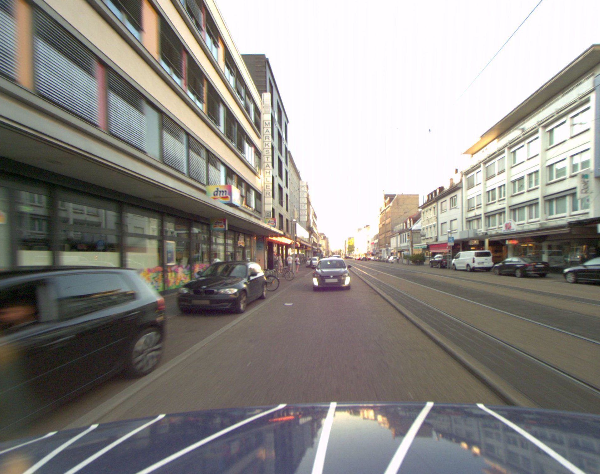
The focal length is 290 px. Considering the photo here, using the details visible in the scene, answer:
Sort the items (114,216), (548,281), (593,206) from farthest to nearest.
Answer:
(593,206)
(548,281)
(114,216)

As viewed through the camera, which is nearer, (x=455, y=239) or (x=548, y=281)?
(x=548, y=281)

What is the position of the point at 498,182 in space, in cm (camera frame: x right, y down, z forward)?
(2049, -561, 2765)

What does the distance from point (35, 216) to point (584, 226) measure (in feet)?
86.9

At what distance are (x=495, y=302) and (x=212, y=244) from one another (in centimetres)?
1312

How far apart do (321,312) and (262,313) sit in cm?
180

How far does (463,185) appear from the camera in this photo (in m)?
34.6

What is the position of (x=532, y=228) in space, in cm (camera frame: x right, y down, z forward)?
(1985, -79, 2230)

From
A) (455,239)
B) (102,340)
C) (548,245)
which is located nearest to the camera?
(102,340)

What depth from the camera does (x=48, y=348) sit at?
280 centimetres

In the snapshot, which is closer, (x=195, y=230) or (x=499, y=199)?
(x=195, y=230)

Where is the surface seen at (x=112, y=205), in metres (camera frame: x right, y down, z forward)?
(-5.41, -0.88, 9.25)

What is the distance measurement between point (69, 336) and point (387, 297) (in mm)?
8932

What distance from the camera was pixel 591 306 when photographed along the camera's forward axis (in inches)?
286

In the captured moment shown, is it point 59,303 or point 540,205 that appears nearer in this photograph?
point 59,303

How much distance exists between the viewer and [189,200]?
33.5ft

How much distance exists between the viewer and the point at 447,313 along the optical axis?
6.93 meters

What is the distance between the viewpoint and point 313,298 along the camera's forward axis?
1111 centimetres

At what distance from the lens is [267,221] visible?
2702 centimetres

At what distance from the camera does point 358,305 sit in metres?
9.14

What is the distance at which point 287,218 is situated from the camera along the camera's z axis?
38872 millimetres

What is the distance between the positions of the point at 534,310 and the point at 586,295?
5.78 meters

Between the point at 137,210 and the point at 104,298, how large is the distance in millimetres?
6884
